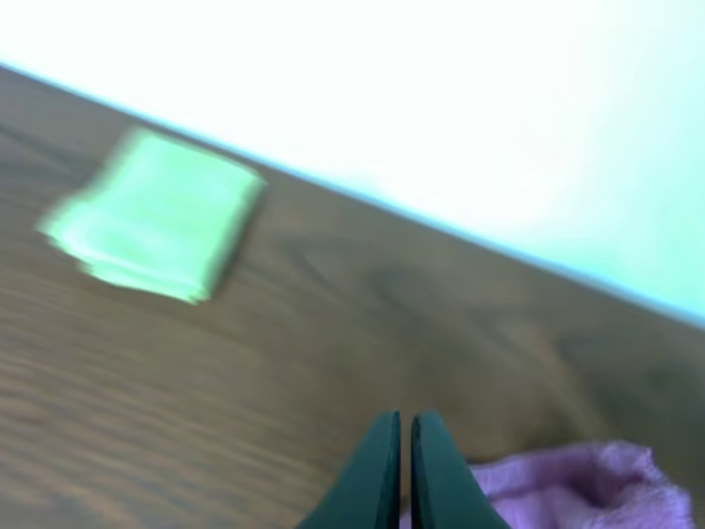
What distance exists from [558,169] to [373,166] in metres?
0.192

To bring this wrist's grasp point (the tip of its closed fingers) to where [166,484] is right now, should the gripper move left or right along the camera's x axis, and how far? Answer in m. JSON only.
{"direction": "left", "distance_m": 0.131}

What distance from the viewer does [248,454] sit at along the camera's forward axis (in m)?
0.349

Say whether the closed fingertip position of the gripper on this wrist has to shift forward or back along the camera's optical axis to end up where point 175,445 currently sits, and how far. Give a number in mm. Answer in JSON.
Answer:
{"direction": "forward", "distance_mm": 249}

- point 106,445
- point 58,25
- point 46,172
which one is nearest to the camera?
point 106,445

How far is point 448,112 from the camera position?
1.481 feet

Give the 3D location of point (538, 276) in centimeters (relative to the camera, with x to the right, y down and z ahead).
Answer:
(20.9, 1.4, 51.6)

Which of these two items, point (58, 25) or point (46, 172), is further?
point (58, 25)

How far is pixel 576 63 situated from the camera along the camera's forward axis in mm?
392

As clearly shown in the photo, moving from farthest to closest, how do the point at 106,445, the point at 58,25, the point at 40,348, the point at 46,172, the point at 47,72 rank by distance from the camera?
the point at 47,72, the point at 58,25, the point at 46,172, the point at 40,348, the point at 106,445

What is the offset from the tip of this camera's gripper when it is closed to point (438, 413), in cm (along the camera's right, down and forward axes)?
(6.4, 9.2, 30.1)

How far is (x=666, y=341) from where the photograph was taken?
0.499m

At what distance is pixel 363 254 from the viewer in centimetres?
48.0

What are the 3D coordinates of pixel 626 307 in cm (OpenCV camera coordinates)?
(31.5, 5.0, 51.6)

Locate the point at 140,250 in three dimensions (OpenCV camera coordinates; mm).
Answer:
(-167, -11, 398)

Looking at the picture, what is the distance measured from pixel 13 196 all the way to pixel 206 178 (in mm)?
156

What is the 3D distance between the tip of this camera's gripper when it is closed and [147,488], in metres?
0.293

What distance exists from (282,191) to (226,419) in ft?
0.786

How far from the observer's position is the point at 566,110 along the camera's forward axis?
0.421 m

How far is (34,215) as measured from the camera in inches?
16.81

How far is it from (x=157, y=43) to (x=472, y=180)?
1.106 ft

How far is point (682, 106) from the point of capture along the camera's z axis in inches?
15.31

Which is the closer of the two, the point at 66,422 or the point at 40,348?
the point at 66,422

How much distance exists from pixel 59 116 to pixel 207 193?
0.615 ft

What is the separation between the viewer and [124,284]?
406 millimetres

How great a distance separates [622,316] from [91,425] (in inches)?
20.05
